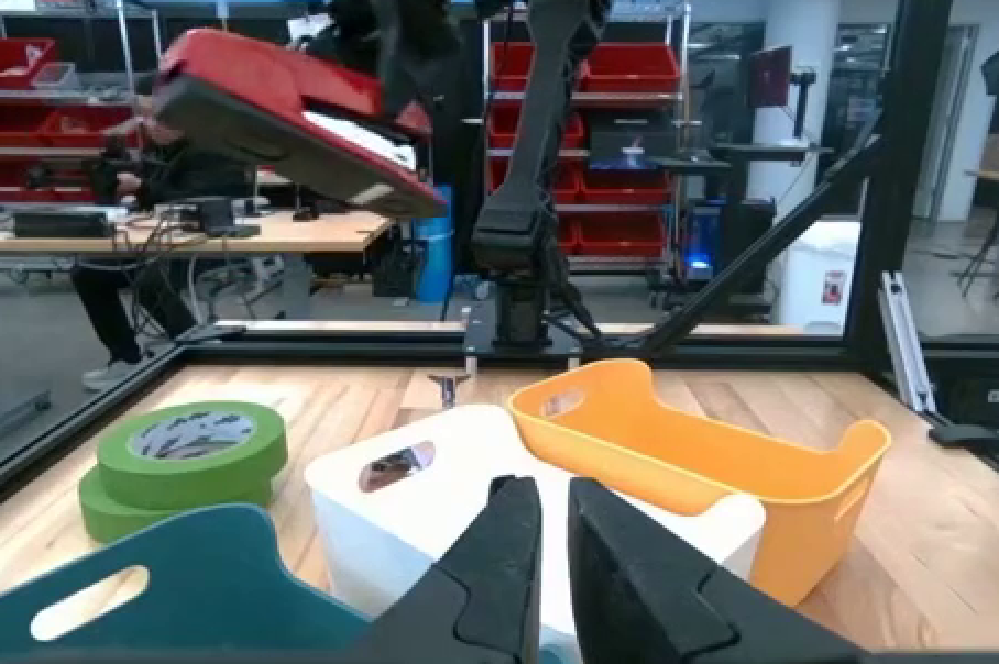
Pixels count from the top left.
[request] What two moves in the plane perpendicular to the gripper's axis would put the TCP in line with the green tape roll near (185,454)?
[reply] Left 0.207 metres, down 0.137 metres
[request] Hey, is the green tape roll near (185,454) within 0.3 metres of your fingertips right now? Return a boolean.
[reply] False
